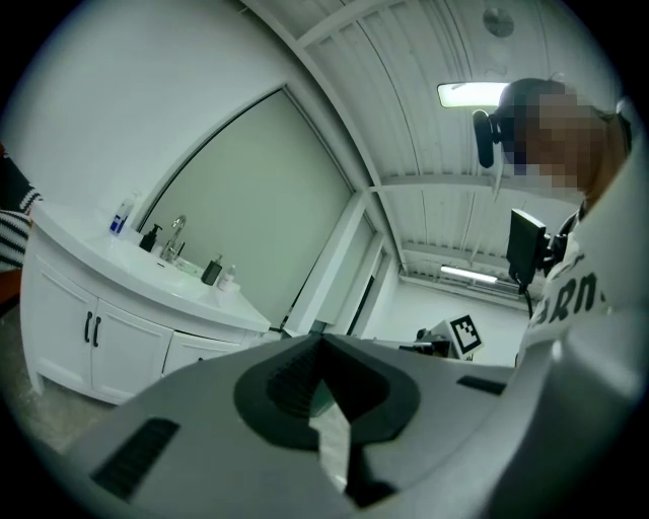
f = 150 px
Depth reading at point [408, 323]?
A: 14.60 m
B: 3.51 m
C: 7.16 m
B
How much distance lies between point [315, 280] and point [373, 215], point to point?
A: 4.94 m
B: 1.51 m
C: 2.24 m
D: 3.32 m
B
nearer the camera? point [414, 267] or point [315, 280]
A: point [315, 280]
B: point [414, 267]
A
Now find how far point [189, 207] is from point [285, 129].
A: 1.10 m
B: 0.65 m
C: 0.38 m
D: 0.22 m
A
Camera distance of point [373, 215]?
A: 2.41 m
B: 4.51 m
A
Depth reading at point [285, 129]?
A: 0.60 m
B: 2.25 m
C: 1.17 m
C
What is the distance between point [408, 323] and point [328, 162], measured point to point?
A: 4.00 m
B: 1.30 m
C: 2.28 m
A
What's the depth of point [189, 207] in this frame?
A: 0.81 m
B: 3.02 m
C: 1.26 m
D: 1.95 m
A
